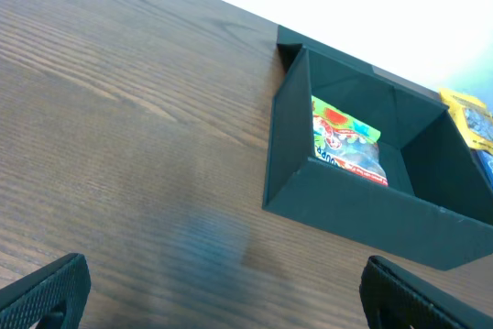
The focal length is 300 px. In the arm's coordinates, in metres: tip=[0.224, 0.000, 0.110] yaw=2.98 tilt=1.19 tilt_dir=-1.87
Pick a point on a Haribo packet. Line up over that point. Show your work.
Haribo packet: pixel (345, 137)
Where the gripper would land: below the image
Gap right in the image ≈ 0.179 m
Gap up in the image ≈ 0.211 m
Image right, in the arm's axes = (cos(yaw), sin(yaw)) = (cos(2.98), sin(2.98)) = (-0.987, 0.161)
Image up, in the arm's axes = (-sin(yaw), cos(yaw)) = (-0.161, -0.987)
Move = gap right × image right + gap up × image up = 0.179 × (-0.987, 0.161) + 0.211 × (-0.161, -0.987) = (-0.211, -0.179) m
Target = tip + move = (0.224, 0.000) + (-0.211, -0.179) = (0.013, -0.179) m
Distance to move = √((-0.211)² + (-0.179)²) = 0.277 m
Lined up before the move (within 0.02 m)? 0.277 ≥ 0.02, so no
